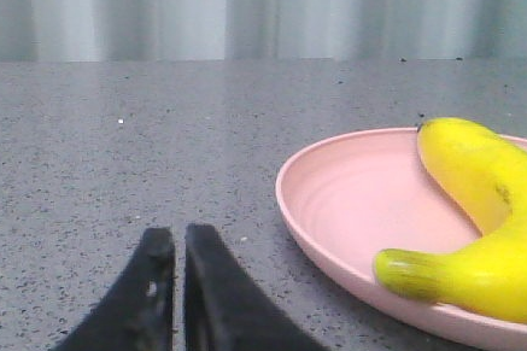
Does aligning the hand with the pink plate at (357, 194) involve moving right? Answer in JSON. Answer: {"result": true}
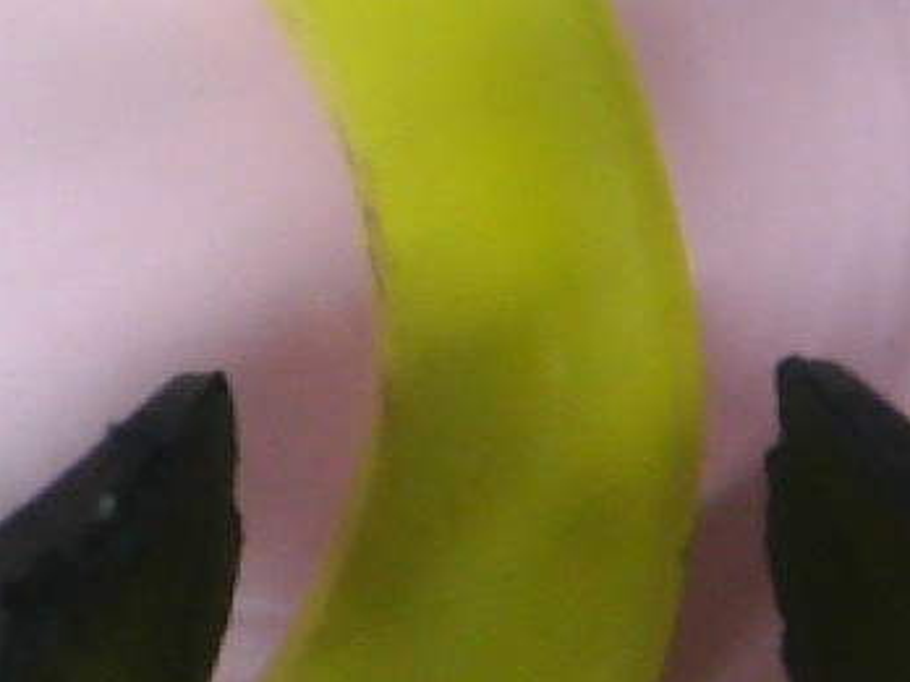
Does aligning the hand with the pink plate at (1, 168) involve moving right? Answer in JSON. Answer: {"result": false}
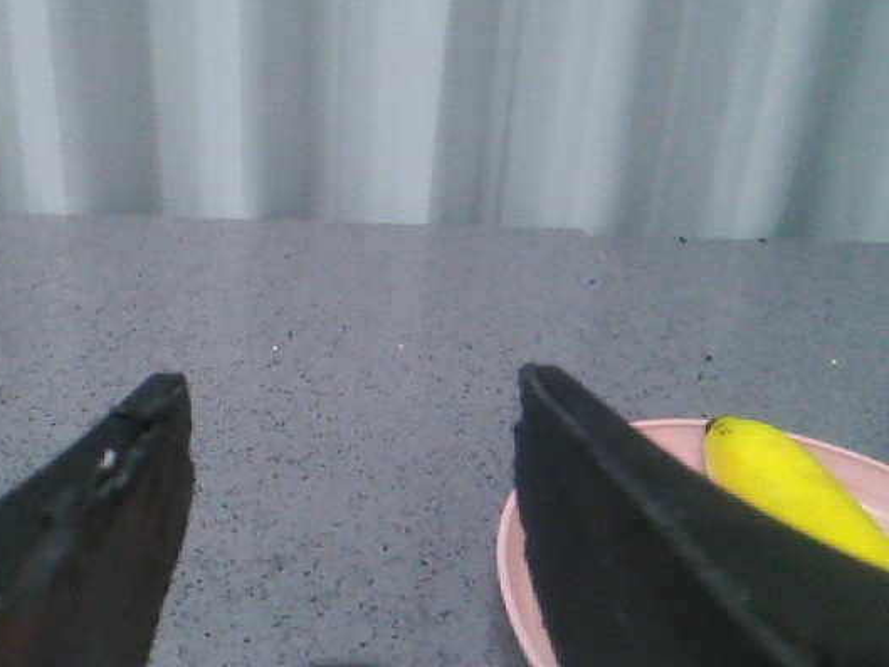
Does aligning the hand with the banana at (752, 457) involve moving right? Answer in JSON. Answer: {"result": true}
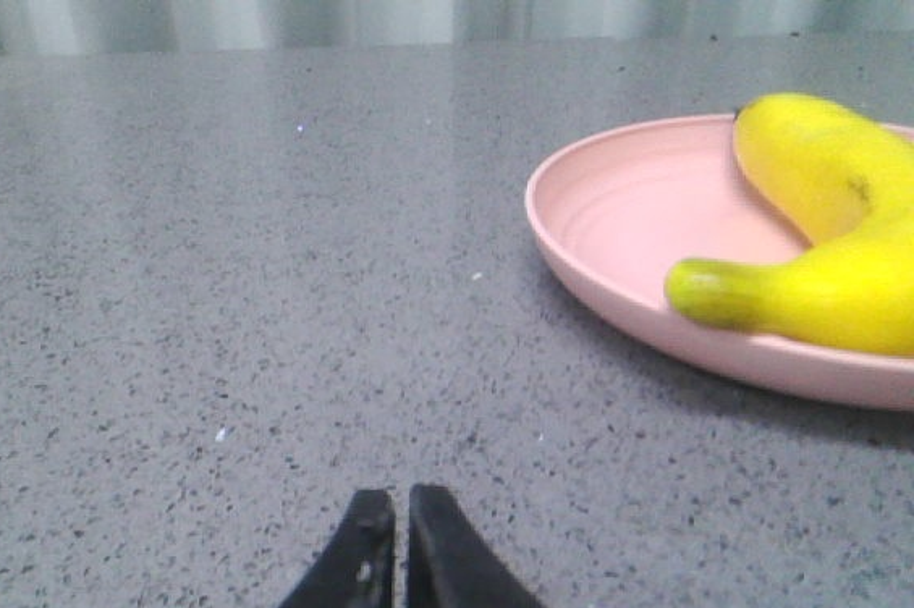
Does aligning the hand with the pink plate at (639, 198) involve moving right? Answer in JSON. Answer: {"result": true}
